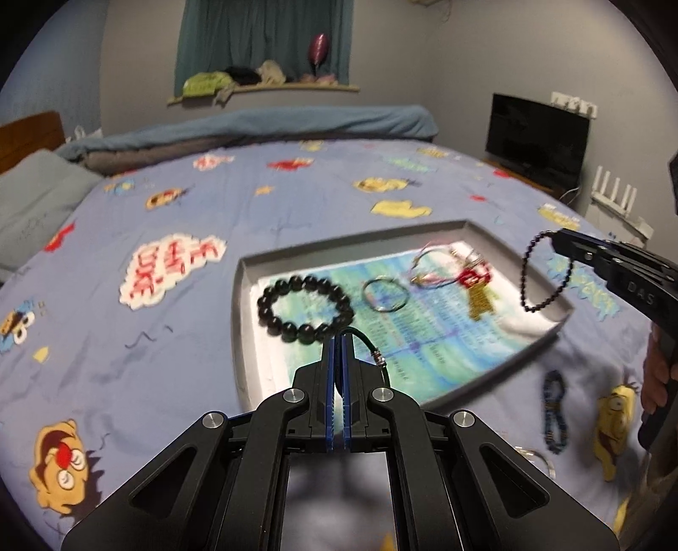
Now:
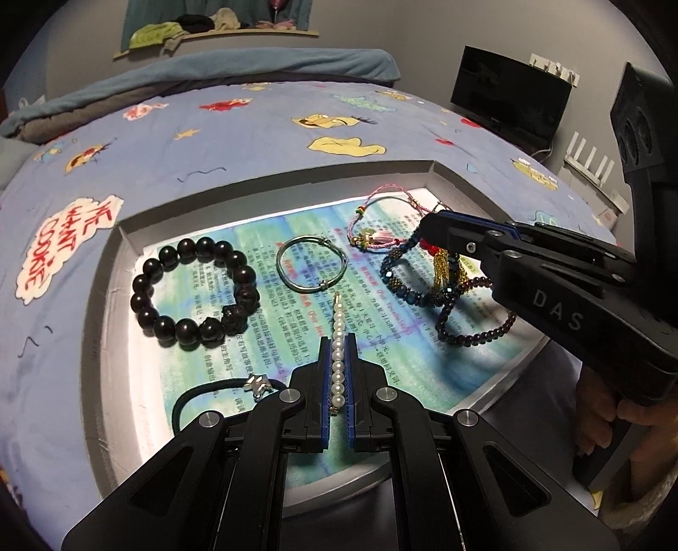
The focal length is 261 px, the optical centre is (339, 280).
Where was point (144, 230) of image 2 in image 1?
[258, 266]
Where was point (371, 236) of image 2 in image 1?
[424, 277]
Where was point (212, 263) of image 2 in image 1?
[316, 292]
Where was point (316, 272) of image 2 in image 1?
[389, 300]
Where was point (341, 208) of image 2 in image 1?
[403, 258]
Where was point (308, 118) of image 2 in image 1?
[366, 181]
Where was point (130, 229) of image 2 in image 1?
[248, 264]
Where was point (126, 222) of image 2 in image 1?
[246, 260]
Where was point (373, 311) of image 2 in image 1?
[427, 323]
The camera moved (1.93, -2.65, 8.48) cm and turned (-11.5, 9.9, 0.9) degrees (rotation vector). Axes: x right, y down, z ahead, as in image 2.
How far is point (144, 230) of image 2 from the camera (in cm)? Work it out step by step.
Match in image 1: (258, 266)
Lens distortion: too large to triangulate
Depth ≈ 15.1 cm
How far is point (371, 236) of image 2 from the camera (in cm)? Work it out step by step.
Match in image 1: (424, 277)
Lens distortion: small
Corrected for the turn = (424, 277) rotated by (11.5, -9.9, -0.9) degrees = (377, 224)
Disparity in y = 224 - 236 = -12 px
Pixels from centre = 224 - 280 = -56 px
Depth = (focal length * move down - pixels from centre * move ahead) / disparity = (261 * (-2.65) - (-56) * 8.48) / (-12) = (-691.65 - (-474.88)) / (-12) = -216.77 / (-12) = 18.1 cm
